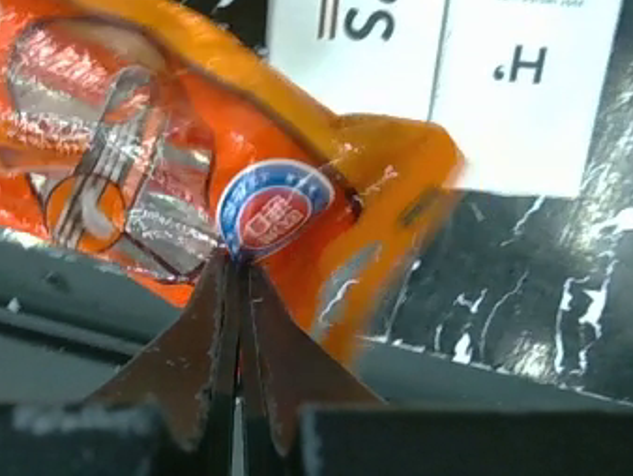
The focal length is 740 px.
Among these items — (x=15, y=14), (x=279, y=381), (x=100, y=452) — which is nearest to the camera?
(x=100, y=452)

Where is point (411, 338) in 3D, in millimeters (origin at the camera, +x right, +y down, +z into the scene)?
(39, 42, 320)

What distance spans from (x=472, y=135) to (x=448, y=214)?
0.053 meters

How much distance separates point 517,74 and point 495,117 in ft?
0.052

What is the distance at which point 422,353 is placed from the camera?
0.325 meters

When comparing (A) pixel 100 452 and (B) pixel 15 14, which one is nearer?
(A) pixel 100 452

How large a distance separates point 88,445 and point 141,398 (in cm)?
4.8

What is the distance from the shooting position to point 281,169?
0.416 ft

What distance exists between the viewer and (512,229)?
30.5 cm

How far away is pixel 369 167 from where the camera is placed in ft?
0.441

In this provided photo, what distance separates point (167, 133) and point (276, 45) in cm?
12.3

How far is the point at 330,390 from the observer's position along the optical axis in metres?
0.085

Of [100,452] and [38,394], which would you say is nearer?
[100,452]

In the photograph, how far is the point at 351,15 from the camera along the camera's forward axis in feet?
0.786

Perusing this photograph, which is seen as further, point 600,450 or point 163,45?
point 163,45

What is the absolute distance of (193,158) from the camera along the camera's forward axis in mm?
129

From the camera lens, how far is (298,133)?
0.130 m

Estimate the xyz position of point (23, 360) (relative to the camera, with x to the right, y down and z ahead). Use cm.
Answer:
(-12.9, 5.4, 31.5)

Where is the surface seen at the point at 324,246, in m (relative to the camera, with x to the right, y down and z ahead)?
(0.001, 0.001, 0.132)

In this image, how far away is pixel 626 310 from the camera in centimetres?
31.9

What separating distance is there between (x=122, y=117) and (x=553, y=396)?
262 millimetres

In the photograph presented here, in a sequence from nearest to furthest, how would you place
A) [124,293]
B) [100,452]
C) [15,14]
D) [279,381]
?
[100,452], [279,381], [15,14], [124,293]

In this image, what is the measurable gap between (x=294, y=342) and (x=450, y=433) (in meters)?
0.067
